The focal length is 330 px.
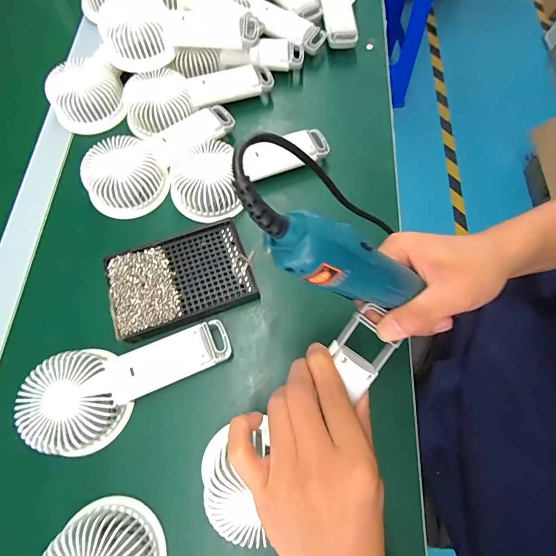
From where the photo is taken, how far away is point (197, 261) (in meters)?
0.346

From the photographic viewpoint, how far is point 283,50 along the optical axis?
0.428m

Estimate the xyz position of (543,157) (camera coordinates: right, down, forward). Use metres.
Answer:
(0.887, -0.402, 1.114)

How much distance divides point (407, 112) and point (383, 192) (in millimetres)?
1210

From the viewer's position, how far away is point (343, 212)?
1.330 feet

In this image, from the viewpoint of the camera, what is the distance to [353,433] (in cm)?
20.4

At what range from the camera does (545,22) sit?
1.528 metres

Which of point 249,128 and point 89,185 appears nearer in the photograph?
point 89,185

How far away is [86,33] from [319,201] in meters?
0.430

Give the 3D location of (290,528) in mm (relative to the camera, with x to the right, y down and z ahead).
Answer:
(8, 155, 206)

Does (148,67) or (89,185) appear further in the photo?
(148,67)

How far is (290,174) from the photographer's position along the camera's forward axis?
38.9 centimetres

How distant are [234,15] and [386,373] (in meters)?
0.444

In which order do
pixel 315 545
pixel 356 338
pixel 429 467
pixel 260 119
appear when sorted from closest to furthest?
pixel 315 545, pixel 356 338, pixel 429 467, pixel 260 119

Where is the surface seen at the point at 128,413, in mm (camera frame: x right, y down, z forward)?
(-135, 123, 303)

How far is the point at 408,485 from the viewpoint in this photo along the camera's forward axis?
0.296 m

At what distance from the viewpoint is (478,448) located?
1.118 ft

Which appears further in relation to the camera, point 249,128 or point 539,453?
point 249,128

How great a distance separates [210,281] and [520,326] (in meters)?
0.341

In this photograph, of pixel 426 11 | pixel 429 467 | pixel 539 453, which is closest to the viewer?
pixel 539 453

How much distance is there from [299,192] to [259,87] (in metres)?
0.144

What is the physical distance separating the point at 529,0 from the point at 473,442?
211.3 cm

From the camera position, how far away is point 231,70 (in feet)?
1.365
